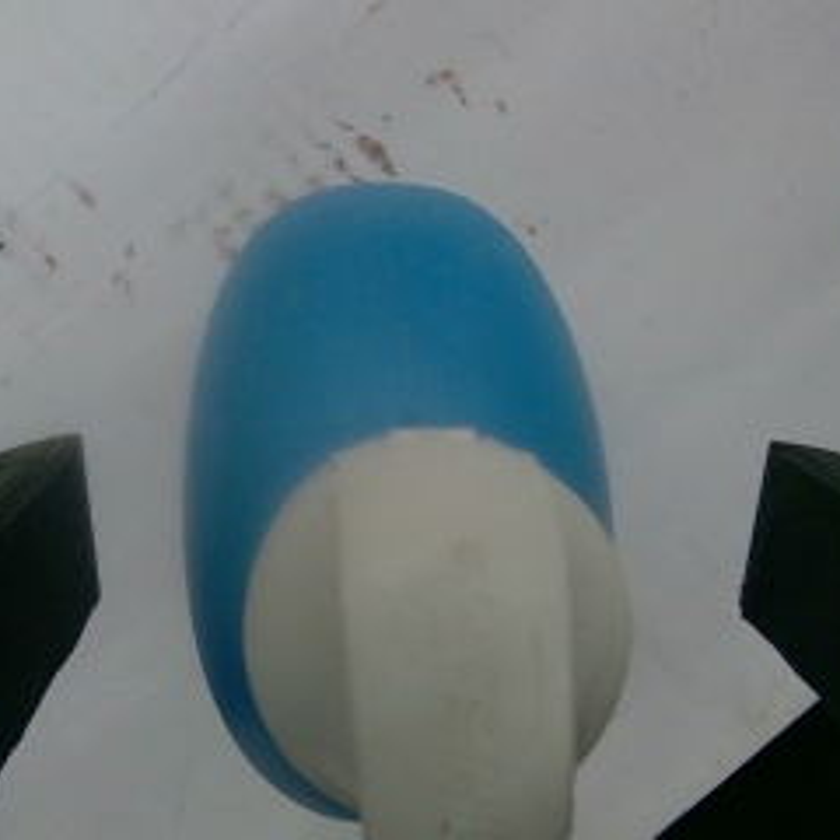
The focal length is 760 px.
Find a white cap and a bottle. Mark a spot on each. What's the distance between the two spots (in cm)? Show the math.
White cap: at (439, 631), depth ≈ 5.5 cm
Bottle: at (407, 593), depth ≈ 5.6 cm
Gap across the image ≈ 0.3 cm
Depth gap = 5.6 - 5.5 = 0.1 cm
Straight-line distance = √(gap across the image² + depth gap²) = √(0.3² + 0.1²) = 0.3 cm
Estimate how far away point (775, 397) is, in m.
0.255
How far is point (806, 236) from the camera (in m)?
0.253
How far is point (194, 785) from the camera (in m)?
0.253
